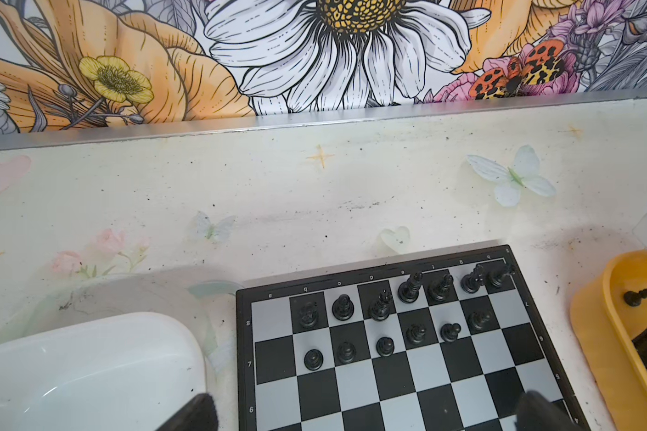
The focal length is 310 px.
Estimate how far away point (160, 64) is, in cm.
34.8
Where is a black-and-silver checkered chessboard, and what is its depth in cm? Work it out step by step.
Position in the image: (415, 423)
Edge pixels: (239, 391), (567, 381)
Apparent size = √((567 − 239)² + (391 − 381)²) = 328 px
Physical size ≈ 28.4 cm
Depth = focal length × physical size / apparent size = 310 × 28.4 / 328 = 26.8 cm
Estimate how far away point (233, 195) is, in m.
0.35
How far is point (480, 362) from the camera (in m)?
0.28
